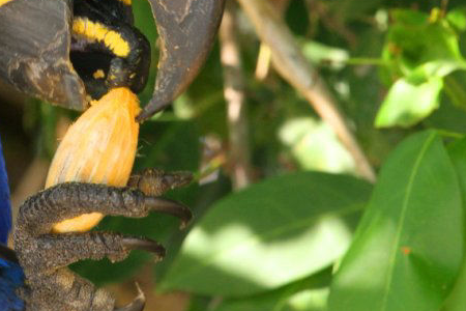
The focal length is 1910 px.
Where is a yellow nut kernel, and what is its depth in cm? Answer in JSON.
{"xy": [97, 150], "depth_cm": 64.8}
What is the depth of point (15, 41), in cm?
64.8
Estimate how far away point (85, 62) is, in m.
0.657
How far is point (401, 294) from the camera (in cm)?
67.1
